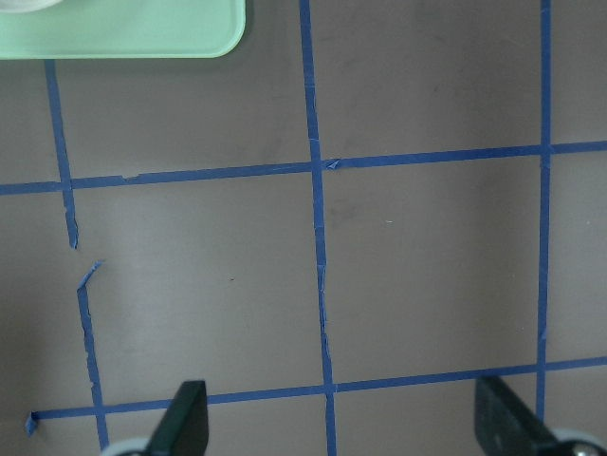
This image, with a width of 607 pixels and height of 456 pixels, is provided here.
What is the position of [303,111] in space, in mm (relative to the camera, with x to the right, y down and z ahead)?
(-1, -115, 431)

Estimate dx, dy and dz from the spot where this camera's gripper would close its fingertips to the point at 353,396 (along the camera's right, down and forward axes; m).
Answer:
(0.041, 0.124, 0.318)

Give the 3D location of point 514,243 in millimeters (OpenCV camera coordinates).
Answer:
(221, 15, 464)

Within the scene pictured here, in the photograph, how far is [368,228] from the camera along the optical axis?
45.2cm

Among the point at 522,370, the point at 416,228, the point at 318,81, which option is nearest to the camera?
the point at 318,81

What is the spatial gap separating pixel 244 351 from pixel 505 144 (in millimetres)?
344

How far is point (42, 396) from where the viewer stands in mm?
457

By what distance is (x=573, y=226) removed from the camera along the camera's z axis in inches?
18.32

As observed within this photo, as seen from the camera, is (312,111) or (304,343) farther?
(304,343)

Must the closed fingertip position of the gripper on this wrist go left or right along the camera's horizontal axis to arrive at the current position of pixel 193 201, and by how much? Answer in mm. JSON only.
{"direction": "left", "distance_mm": 123}

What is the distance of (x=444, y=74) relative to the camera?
1.422 ft

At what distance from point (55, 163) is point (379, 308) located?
1.162 ft

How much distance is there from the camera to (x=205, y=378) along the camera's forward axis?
1.526 feet

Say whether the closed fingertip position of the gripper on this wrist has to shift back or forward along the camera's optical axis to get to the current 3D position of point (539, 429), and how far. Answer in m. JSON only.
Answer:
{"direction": "back", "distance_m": 0.049}

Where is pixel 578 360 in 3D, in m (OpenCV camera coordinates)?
(0.305, 0.146, 0.489)

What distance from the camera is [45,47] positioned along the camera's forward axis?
40.6 cm

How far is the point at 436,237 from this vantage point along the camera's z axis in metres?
0.458

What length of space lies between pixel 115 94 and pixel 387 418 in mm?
437

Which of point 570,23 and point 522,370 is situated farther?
point 522,370

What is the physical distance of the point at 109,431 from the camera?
18.38 inches

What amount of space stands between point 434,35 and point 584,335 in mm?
361

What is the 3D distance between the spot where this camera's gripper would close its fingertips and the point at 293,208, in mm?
296

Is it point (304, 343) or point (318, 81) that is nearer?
point (318, 81)

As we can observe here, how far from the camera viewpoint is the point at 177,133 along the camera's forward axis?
42.7cm

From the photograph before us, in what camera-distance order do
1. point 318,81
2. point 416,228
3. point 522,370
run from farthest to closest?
point 522,370, point 416,228, point 318,81

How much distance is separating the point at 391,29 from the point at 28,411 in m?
0.536

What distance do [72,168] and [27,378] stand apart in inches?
8.80
